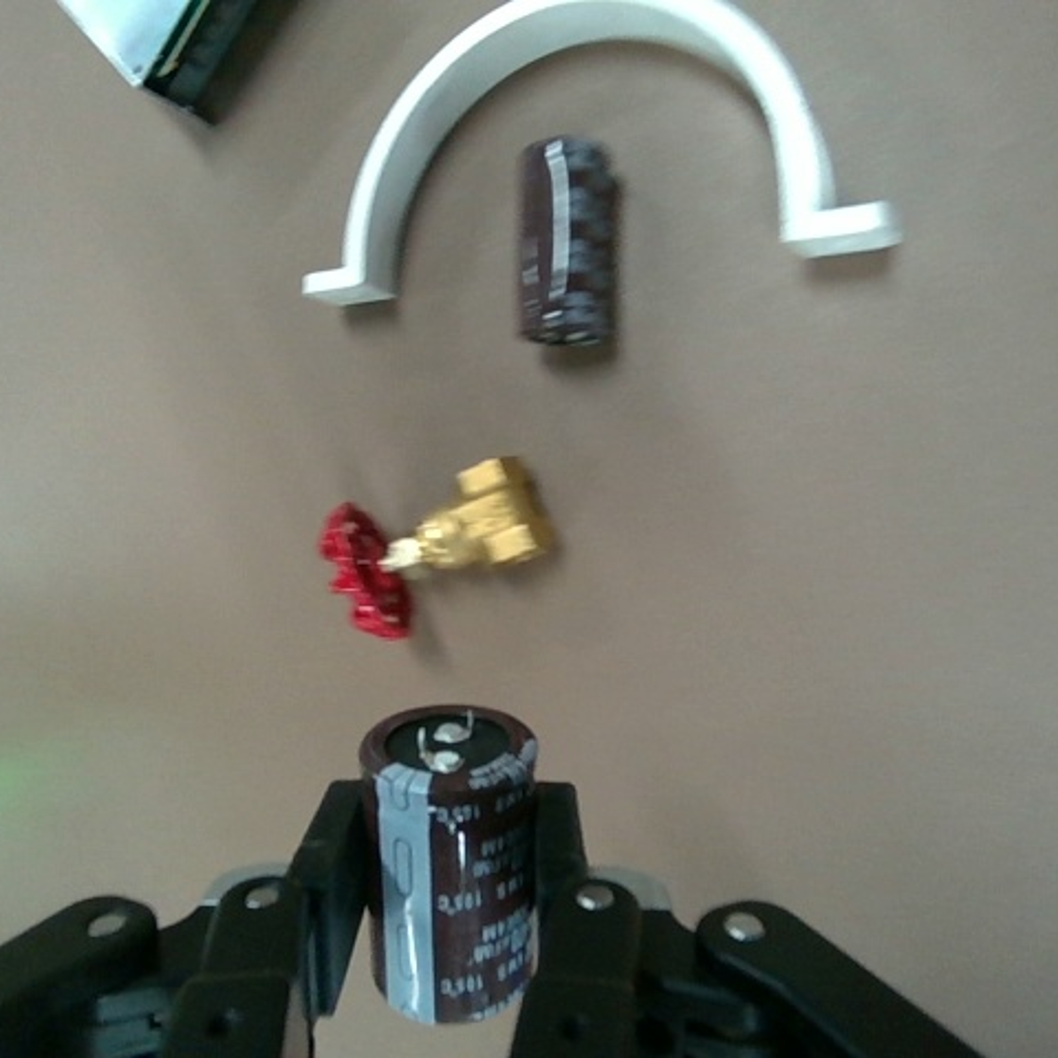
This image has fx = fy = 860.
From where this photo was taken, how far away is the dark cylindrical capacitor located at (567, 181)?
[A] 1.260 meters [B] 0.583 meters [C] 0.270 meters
C
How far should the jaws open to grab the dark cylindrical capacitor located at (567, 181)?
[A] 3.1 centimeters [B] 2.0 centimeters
A
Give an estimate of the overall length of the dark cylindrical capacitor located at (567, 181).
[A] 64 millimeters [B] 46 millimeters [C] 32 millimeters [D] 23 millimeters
A
